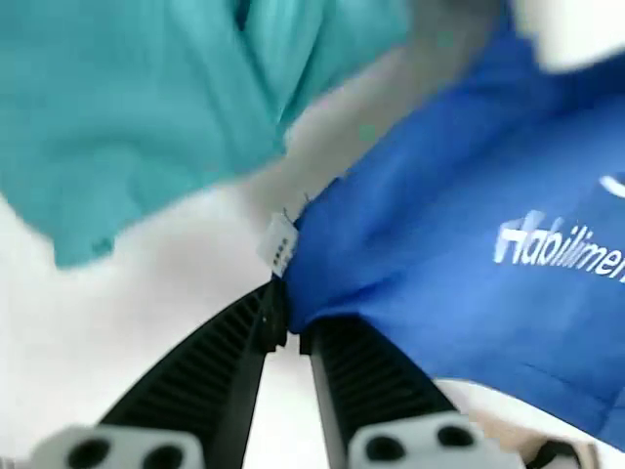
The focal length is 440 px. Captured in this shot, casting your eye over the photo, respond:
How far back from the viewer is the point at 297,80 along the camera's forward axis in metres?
0.177

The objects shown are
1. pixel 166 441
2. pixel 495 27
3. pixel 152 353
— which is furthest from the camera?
pixel 152 353

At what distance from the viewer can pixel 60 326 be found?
252 mm

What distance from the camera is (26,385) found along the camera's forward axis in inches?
10.60

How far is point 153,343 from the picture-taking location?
247 millimetres

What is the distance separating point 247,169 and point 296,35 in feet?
0.210

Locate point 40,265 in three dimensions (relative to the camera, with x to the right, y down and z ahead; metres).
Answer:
(-0.141, 0.019, 0.241)

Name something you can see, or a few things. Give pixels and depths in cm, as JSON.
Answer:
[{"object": "teal shirt", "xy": [147, 97], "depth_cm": 20.2}]

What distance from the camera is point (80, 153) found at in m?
0.216

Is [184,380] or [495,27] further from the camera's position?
[495,27]

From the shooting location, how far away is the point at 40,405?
0.899 ft

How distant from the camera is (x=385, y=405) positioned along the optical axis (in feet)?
0.284

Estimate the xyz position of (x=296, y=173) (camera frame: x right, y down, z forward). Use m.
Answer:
(-0.003, -0.026, 0.207)

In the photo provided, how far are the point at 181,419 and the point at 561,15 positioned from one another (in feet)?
0.666

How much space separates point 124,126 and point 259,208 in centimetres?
7.3

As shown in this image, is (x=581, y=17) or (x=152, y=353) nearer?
(x=581, y=17)

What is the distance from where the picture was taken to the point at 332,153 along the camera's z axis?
0.668ft

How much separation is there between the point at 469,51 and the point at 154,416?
0.179 meters
